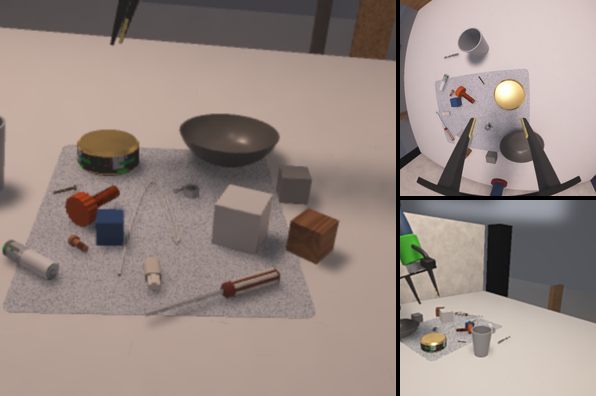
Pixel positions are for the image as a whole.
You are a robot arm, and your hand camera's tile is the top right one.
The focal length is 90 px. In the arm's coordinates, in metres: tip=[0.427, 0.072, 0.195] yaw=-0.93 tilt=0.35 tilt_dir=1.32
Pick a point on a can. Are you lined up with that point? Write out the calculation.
Can: pixel (509, 94)
Spot straight below the gripper: (509, 99)
Gap right in the picture ≈ -0.001 m
Gap up in the picture ≈ 0.013 m
Picture right, in the arm's axes = (cos(yaw), sin(yaw)) = (cos(-0.93), sin(-0.93)) = (0.598, -0.802)
Picture up, in the arm's axes = (-sin(yaw), cos(yaw)) = (0.802, 0.598)
Move = gap right * picture right + gap up * picture up = -0.001 * (0.598, -0.802) + 0.013 * (0.802, 0.598) = (0.010, 0.009) m
New position = tip + move = (0.427, 0.072) + (0.010, 0.009) = (0.437, 0.081) m
Distance to move = sqrt(0.010^2 + 0.009^2) = 0.013 m
Lined up (within 0.02 m)? 0.013 < 0.02, so yes
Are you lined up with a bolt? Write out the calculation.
Bolt: pixel (482, 80)
Spot straight below the gripper: (509, 99)
Gap right in the picture ≈ -0.091 m
Gap up in the picture ≈ 0.049 m
Picture right, in the arm's axes = (cos(yaw), sin(yaw)) = (cos(-0.93), sin(-0.93)) = (0.598, -0.802)
Picture up, in the arm's axes = (-sin(yaw), cos(yaw)) = (0.802, 0.598)
Move = gap right * picture right + gap up * picture up = -0.091 * (0.598, -0.802) + 0.049 * (0.802, 0.598) = (-0.015, 0.102) m
New position = tip + move = (0.427, 0.072) + (-0.015, 0.102) = (0.412, 0.174) m
Distance to move = sqrt((-0.015)^2 + 0.102^2) = 0.103 m
Lined up (within 0.02 m)? 0.103 >= 0.02, so no
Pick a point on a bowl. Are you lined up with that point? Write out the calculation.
Bowl: pixel (517, 146)
Spot straight below the gripper: (509, 99)
Gap right in the picture ≈ 0.034 m
Gap up in the picture ≈ -0.178 m
Picture right, in the arm's axes = (cos(yaw), sin(yaw)) = (cos(-0.93), sin(-0.93)) = (0.598, -0.802)
Picture up, in the arm's axes = (-sin(yaw), cos(yaw)) = (0.802, 0.598)
Move = gap right * picture right + gap up * picture up = 0.034 * (0.598, -0.802) + (-0.178) * (0.802, 0.598) = (-0.122, -0.134) m
New position = tip + move = (0.427, 0.072) + (-0.122, -0.134) = (0.305, -0.062) m
Distance to move = sqrt((-0.122)^2 + (-0.134)^2) = 0.181 m
Lined up (within 0.02 m)? 0.181 >= 0.02, so no
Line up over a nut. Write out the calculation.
Nut: pixel (486, 128)
Spot straight below the gripper: (509, 99)
Gap right in the picture ≈ -0.079 m
Gap up in the picture ≈ -0.112 m
Picture right, in the arm's axes = (cos(yaw), sin(yaw)) = (cos(-0.93), sin(-0.93)) = (0.598, -0.802)
Picture up, in the arm's axes = (-sin(yaw), cos(yaw)) = (0.802, 0.598)
Move = gap right * picture right + gap up * picture up = -0.079 * (0.598, -0.802) + (-0.112) * (0.802, 0.598) = (-0.137, -0.004) m
New position = tip + move = (0.427, 0.072) + (-0.137, -0.004) = (0.290, 0.068) m
Distance to move = sqrt((-0.137)^2 + (-0.004)^2) = 0.137 m
Lined up before moving (within 0.02 m)? 0.137 >= 0.02, so no
